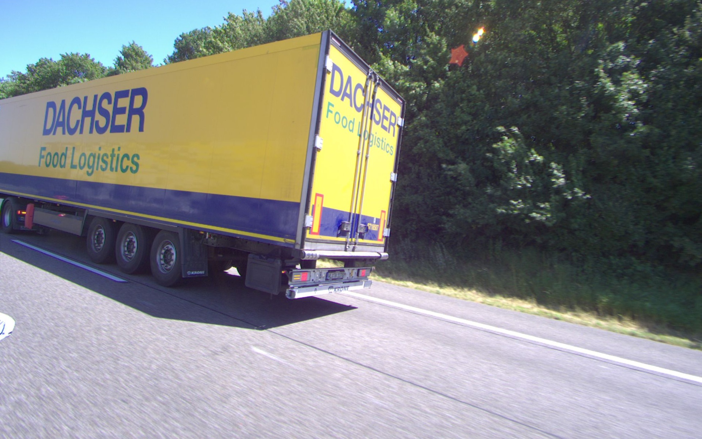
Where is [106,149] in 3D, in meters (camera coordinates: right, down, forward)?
(-5.31, -1.65, 7.77)

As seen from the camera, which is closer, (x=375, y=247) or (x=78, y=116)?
(x=375, y=247)

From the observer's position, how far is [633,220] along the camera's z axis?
11633 mm

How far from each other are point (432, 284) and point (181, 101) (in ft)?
30.0

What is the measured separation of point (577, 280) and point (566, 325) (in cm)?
473

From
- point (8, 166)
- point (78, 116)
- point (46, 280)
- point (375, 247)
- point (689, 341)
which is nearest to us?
point (375, 247)

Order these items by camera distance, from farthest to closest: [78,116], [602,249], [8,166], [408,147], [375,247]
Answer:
1. [602,249]
2. [8,166]
3. [78,116]
4. [408,147]
5. [375,247]

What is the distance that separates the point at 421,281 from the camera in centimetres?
1252

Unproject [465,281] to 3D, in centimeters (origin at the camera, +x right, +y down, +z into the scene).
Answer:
(393, 173, 1255)

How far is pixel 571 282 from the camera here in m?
12.0

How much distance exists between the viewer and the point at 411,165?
18.4 feet

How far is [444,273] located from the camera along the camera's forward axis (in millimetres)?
13159

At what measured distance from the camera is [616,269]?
1195cm

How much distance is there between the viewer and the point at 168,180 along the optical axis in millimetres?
6496

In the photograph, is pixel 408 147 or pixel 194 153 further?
pixel 194 153

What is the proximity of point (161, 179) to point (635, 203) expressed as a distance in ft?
45.4

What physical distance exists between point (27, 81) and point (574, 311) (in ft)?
207

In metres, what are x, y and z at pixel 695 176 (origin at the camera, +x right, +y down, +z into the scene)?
(9.94, -1.48, 10.45)

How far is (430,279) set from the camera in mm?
12861

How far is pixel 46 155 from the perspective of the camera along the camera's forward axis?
30.8 feet

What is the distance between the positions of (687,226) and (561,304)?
199 inches

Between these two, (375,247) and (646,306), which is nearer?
(375,247)

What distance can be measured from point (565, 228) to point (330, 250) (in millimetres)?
11534
